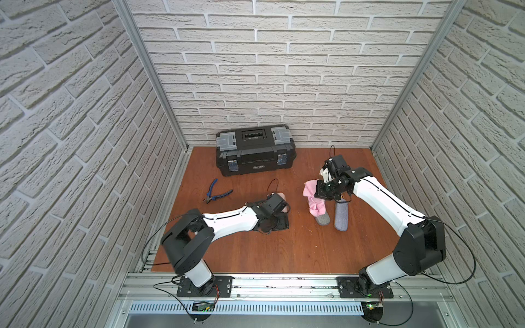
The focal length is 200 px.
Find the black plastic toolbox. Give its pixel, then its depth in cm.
(253, 149), 97.4 cm
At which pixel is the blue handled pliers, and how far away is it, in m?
(208, 198), 0.986 m
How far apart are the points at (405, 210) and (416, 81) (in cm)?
73.3
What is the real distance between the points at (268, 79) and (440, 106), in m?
0.721
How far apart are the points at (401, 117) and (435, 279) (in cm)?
81.5
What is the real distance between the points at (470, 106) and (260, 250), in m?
0.926
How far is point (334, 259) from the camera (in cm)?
82.5
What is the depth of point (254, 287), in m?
0.771
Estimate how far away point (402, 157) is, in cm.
100.2
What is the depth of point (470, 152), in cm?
66.0
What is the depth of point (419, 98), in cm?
89.6
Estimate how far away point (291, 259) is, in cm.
82.4
